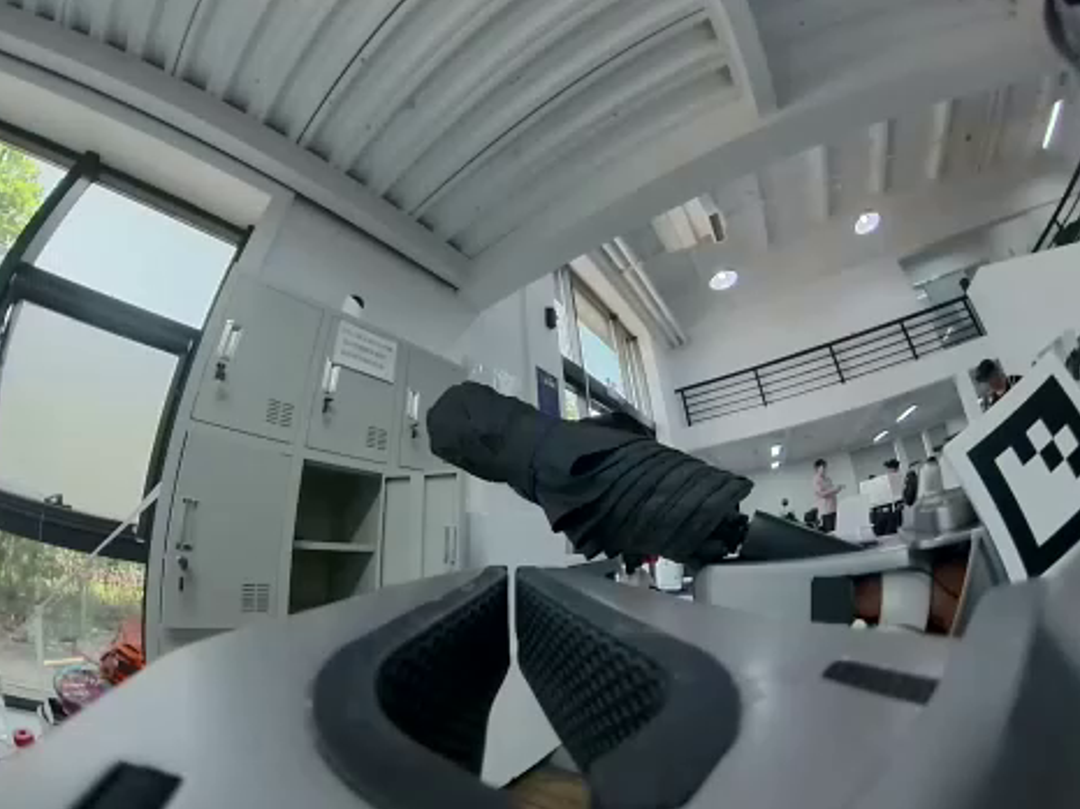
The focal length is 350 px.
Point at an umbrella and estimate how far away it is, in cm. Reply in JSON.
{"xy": [589, 478], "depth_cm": 19.6}
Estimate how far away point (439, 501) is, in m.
0.92
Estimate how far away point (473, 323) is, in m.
2.24
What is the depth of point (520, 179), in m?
1.67
